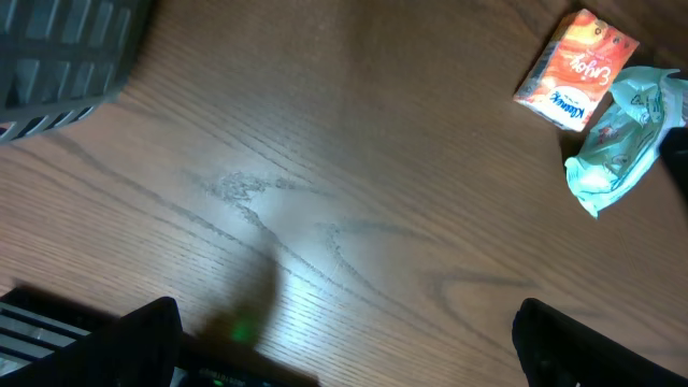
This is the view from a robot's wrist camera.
Which way to the teal packet from the tool tip, left or right? Tell me briefly.
Right.

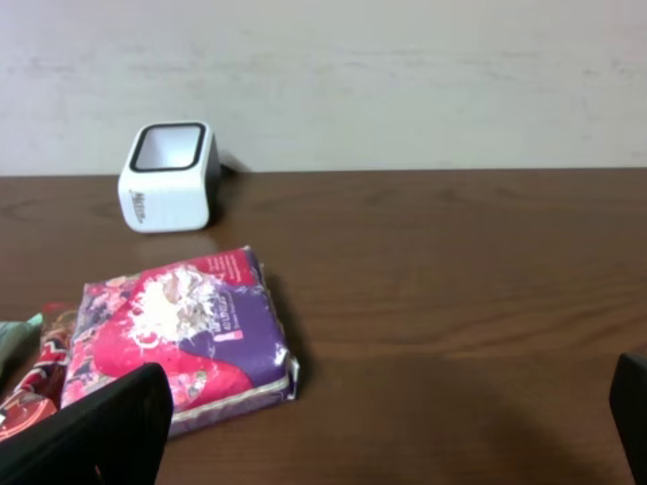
Which way to the pink-and-purple packet from the tool tip, left or right? Tell me briefly.
Left.

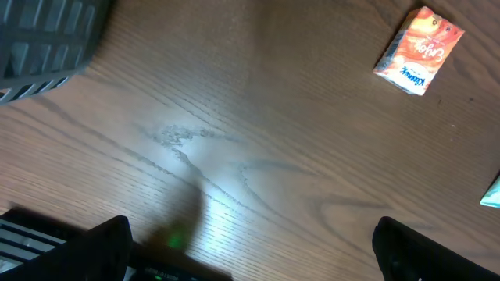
Which way to the orange box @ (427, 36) from the tool tip, left or right? Tell me briefly.
Right.

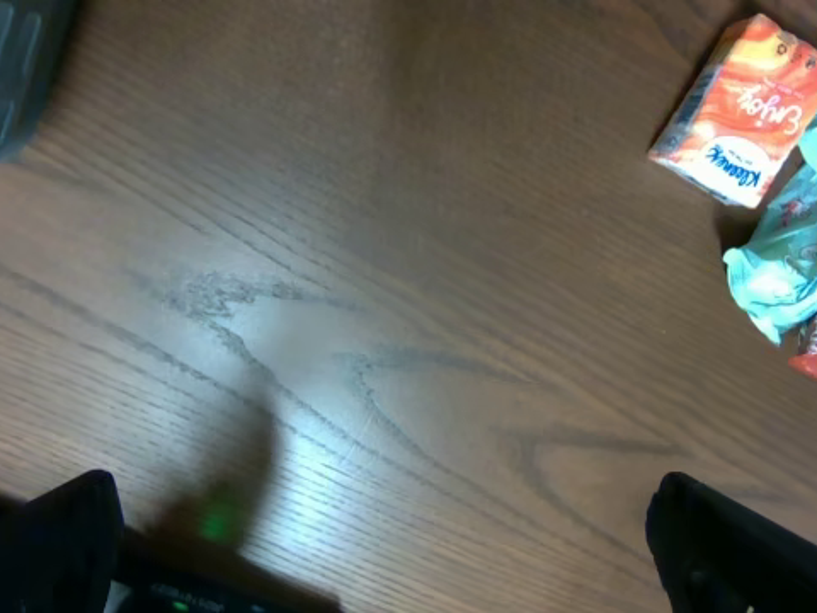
Which way to the orange box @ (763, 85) from the tool tip, left or right? Tell me briefly.
Right.

